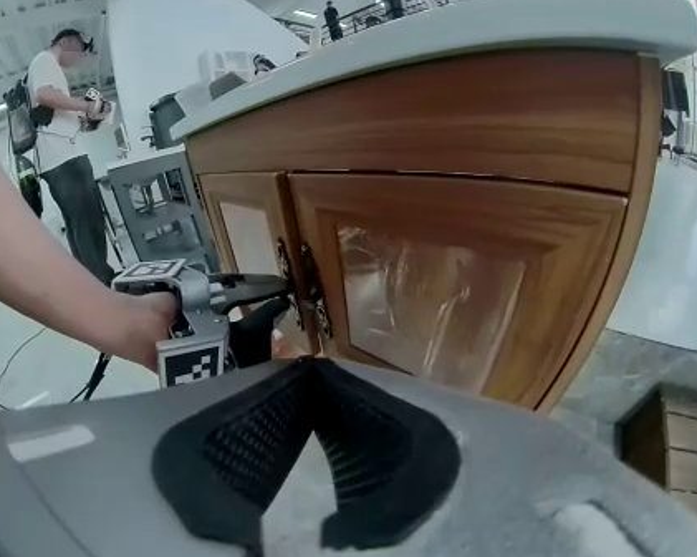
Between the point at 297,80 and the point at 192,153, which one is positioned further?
the point at 192,153

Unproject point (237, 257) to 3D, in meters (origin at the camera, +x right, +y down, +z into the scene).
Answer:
(-0.213, -0.036, 0.453)

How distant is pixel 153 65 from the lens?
1.723m

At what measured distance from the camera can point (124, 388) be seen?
0.706 meters

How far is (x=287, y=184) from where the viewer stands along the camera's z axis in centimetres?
25.7

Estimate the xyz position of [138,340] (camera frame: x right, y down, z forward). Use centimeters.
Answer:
(-18.3, 6.2, 17.9)

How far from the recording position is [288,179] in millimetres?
251

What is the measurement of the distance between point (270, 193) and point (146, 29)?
3.440 meters

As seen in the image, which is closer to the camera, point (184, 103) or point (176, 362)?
point (176, 362)

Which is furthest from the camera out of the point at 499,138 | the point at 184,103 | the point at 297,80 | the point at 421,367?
the point at 184,103

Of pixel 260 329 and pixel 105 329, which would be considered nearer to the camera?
pixel 105 329

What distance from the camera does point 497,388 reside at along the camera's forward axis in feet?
0.760

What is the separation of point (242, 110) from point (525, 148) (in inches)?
10.25

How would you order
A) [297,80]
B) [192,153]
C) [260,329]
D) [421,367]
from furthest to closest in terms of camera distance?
1. [192,153]
2. [421,367]
3. [260,329]
4. [297,80]

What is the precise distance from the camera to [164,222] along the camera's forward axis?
103.5cm

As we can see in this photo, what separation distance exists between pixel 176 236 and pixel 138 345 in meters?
1.703

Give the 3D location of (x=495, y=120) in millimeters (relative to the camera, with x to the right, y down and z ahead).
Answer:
(88, -87, 119)

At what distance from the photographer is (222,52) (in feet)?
7.634

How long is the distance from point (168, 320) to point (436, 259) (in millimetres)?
242

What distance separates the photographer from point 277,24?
2907mm

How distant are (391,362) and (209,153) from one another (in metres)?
0.399

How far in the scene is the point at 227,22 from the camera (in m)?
2.246

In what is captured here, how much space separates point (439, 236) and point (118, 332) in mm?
284
